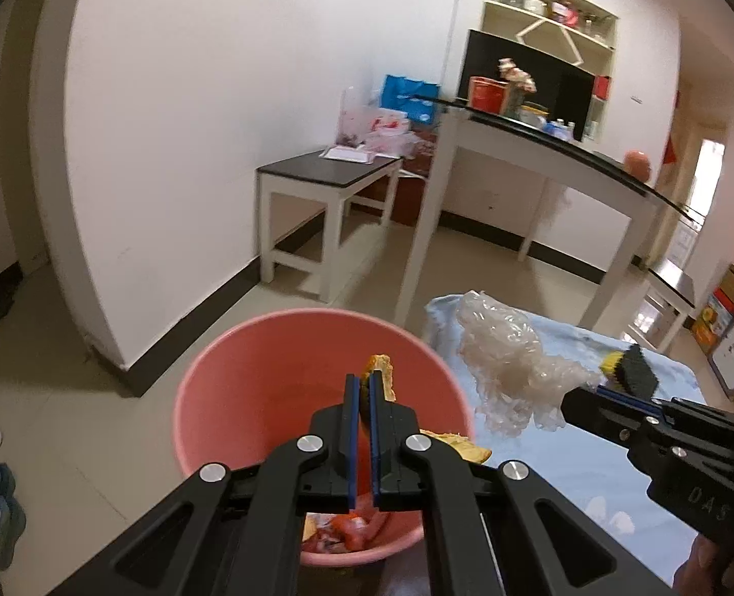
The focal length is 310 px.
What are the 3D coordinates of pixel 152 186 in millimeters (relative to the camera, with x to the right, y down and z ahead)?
(-484, -255, 555)

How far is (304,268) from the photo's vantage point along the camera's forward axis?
112.6cm

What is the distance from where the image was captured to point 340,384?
1.120 feet

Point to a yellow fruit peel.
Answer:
(383, 368)

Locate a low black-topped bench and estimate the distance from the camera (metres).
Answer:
(326, 169), 1.022 metres

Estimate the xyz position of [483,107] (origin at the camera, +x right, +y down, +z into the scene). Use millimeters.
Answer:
(585, -952, 1284)

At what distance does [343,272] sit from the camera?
1.357 metres

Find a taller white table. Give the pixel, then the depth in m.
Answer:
(540, 144), 0.620 m

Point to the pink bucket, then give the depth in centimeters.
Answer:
(260, 332), 27.8 centimeters

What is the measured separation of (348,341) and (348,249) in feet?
4.103

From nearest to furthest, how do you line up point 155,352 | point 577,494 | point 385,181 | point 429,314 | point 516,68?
point 577,494 → point 429,314 → point 155,352 → point 516,68 → point 385,181

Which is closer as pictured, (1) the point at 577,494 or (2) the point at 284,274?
(1) the point at 577,494

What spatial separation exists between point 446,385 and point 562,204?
1.949m

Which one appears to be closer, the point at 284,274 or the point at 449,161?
the point at 449,161

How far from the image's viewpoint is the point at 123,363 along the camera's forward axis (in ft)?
2.016

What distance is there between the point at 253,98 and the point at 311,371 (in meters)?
0.855

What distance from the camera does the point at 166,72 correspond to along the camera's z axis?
0.439 metres

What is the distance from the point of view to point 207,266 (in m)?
0.860

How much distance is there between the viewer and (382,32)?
4.573 ft

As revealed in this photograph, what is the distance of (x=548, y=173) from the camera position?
2.155 feet

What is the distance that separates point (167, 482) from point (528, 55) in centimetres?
217.3
